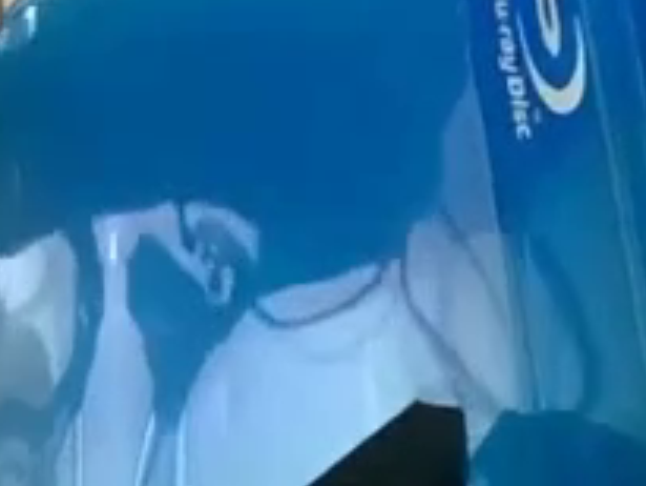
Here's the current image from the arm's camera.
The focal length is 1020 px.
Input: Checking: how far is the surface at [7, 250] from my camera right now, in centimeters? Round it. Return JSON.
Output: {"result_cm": 20}
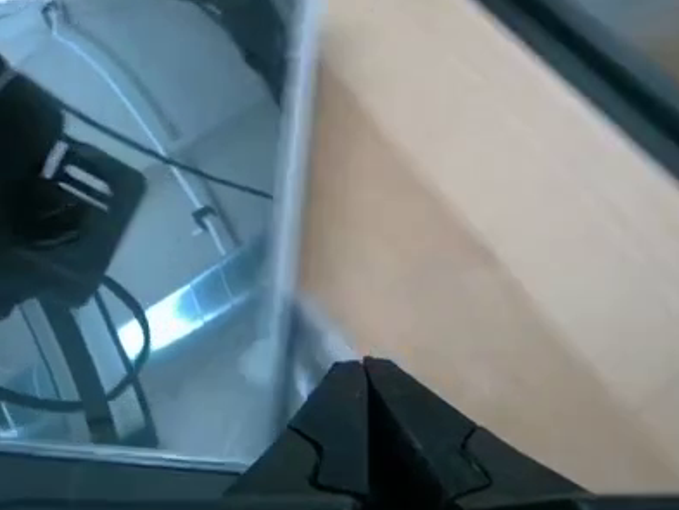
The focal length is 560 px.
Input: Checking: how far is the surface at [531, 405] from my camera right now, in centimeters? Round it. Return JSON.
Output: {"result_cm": 11}
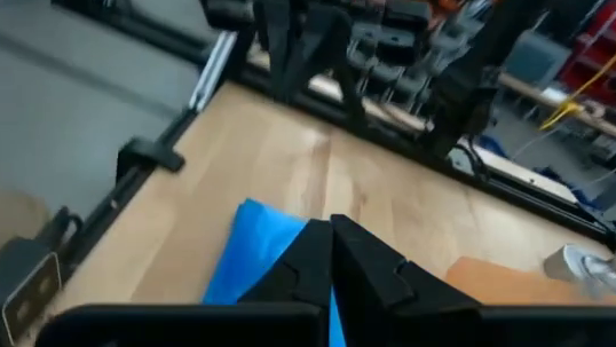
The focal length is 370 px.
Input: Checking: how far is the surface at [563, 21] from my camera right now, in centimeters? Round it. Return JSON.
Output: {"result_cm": 314}
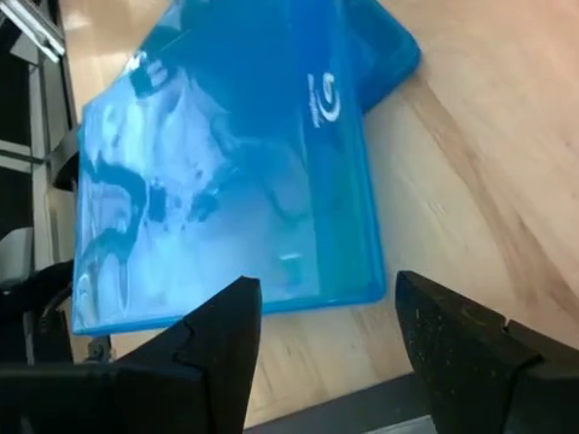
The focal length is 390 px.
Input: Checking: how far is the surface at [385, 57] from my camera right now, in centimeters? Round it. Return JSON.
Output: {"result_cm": 15}
